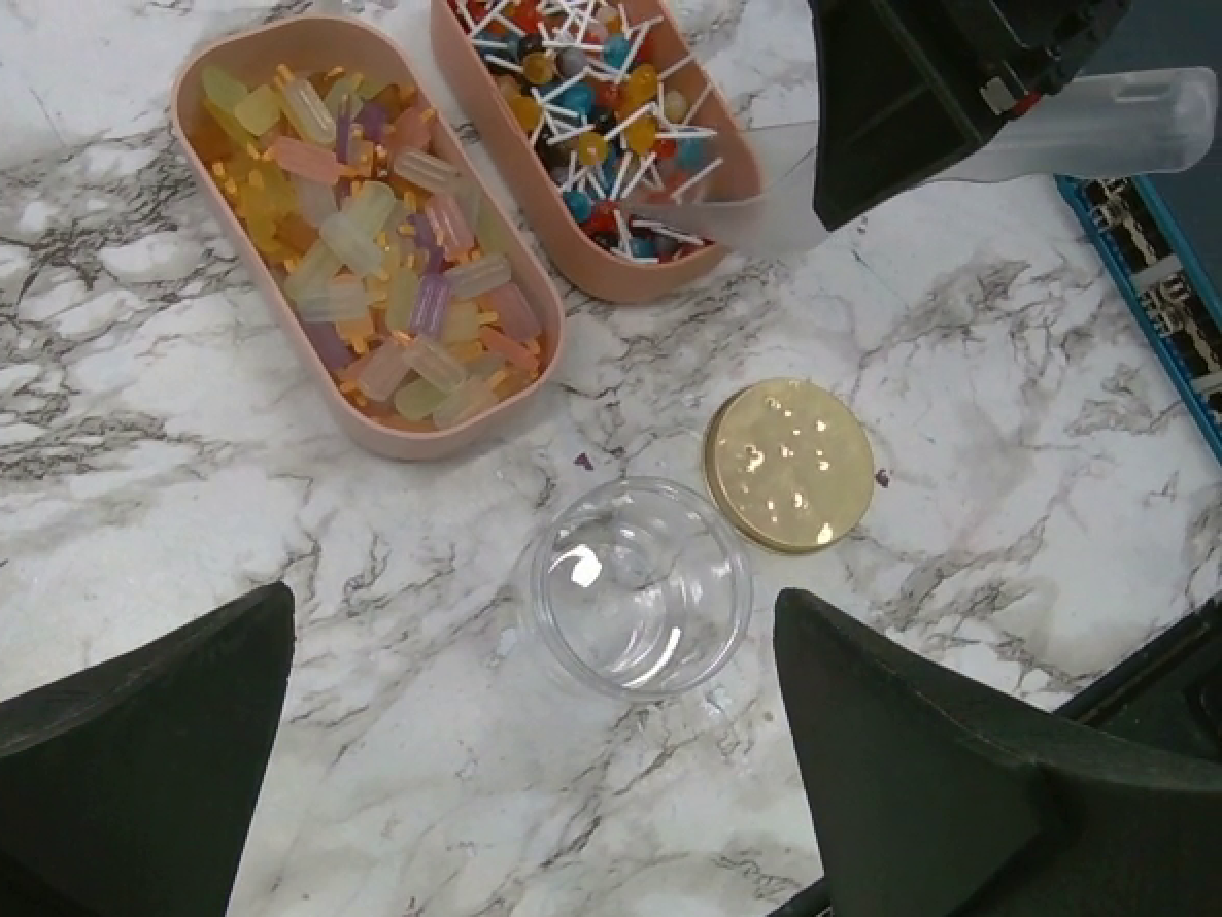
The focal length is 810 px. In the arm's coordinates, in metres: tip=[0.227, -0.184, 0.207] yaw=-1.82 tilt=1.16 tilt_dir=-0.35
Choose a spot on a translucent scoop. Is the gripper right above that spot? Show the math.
Translucent scoop: pixel (1132, 122)
Spot straight below the gripper: (447, 674)
Gap right in the picture ≈ 0.174 m
Gap up in the picture ≈ 0.146 m
Picture right, in the arm's axes = (cos(yaw), sin(yaw)) = (cos(-1.82), sin(-1.82)) = (-0.247, -0.969)
Picture up, in the arm's axes = (-sin(yaw), cos(yaw)) = (0.969, -0.247)
Move = gap right × picture right + gap up × picture up = 0.174 × (-0.247, -0.969) + 0.146 × (0.969, -0.247) = (0.098, -0.205) m
Goal = tip + move = (0.227, -0.184) + (0.098, -0.205) = (0.325, -0.389) m
Length of the move = √(0.098² + (-0.205)²) = 0.227 m
Lined up (within 0.02 m)? 0.227 ≥ 0.02, so no
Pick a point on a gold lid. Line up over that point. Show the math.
Gold lid: pixel (790, 458)
Spot straight below the gripper: (447, 674)
Gap right in the picture ≈ 0.155 m
Gap up in the picture ≈ 0.100 m
Picture right, in the arm's axes = (cos(yaw), sin(yaw)) = (cos(-1.82), sin(-1.82)) = (-0.247, -0.969)
Picture up, in the arm's axes = (-sin(yaw), cos(yaw)) = (0.969, -0.247)
Move = gap right × picture right + gap up × picture up = 0.155 × (-0.247, -0.969) + 0.100 × (0.969, -0.247) = (0.059, -0.175) m
Goal = tip + move = (0.227, -0.184) + (0.059, -0.175) = (0.286, -0.359) m
Length of the move = √(0.059² + (-0.175)²) = 0.185 m
Lined up already (within 0.02 m)? 0.185 ≥ 0.02, so no
